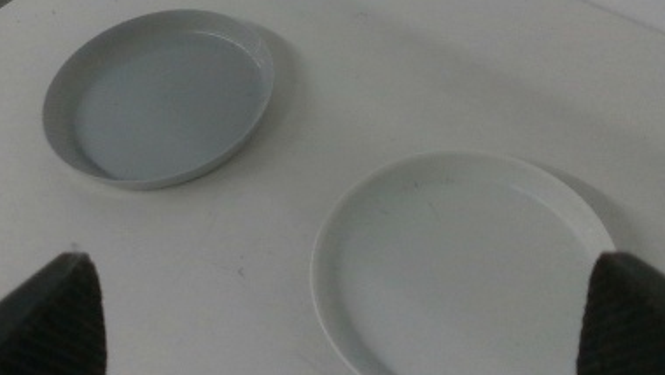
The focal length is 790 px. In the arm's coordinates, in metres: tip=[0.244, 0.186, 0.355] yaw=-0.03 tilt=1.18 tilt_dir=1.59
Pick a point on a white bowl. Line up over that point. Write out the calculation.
White bowl: pixel (459, 279)
Spot straight below the gripper: below the image
Gap right in the image ≈ 0.051 m
Gap up in the image ≈ 0.227 m
Image right, in the arm's axes = (cos(yaw), sin(yaw)) = (cos(-0.03), sin(-0.03)) = (1.000, -0.030)
Image up, in the arm's axes = (-sin(yaw), cos(yaw)) = (0.030, 1.000)
Move = gap right × image right + gap up × image up = 0.051 × (1.000, -0.030) + 0.227 × (0.030, 1.000) = (0.058, 0.225) m
New position = tip + move = (0.244, 0.186) + (0.058, 0.225) = (0.302, 0.411) m
Distance to move = √(0.058² + 0.225²) = 0.232 m
Already lined up (within 0.02 m)? 0.232 ≥ 0.02, so no
